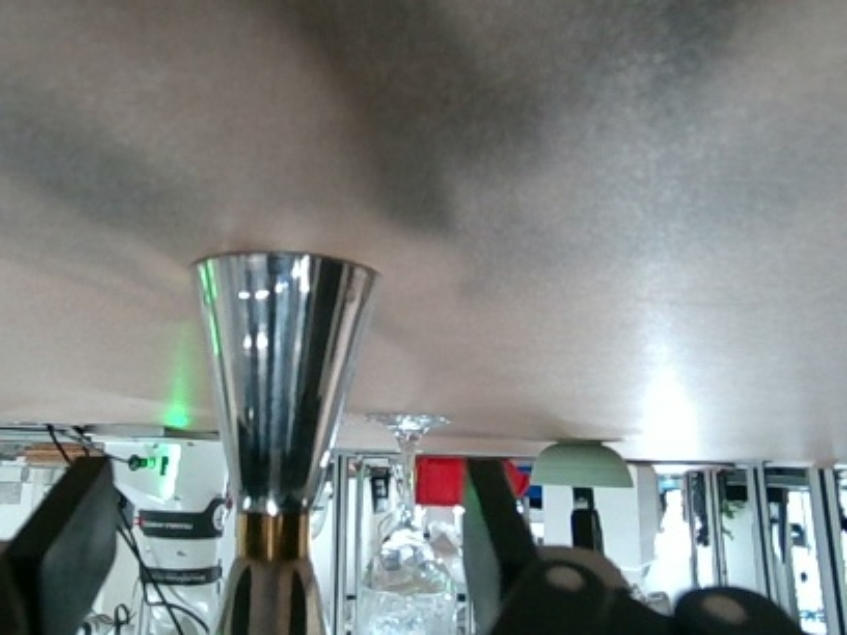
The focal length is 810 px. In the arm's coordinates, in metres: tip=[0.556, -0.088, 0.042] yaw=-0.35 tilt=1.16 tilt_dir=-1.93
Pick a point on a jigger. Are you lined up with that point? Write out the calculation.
Jigger: at (283, 376)
Going straight down, the gripper lands at: (294, 285)
Offset right in the picture ≈ -0.001 m
Offset up in the picture ≈ 0.014 m (measured parallel to the ground, though from here the point appears below the landing spot)
Picture right, in the arm's axes = (cos(yaw), sin(yaw)) = (cos(-0.35), sin(-0.35)) = (0.939, -0.343)
Picture up, in the arm's axes = (-sin(yaw), cos(yaw)) = (0.343, 0.939)
Move = offset right · picture right + offset up · picture up = -0.001 · (0.939, -0.343) + 0.014 · (0.343, 0.939) = (0.004, 0.013) m
Goal = tip + move = (0.556, -0.088) + (0.004, 0.013) = (0.560, -0.075) m
Length of the move = √(0.004² + 0.013²) = 0.014 m
Lined up (within 0.02 m)? 0.014 < 0.02, so yes
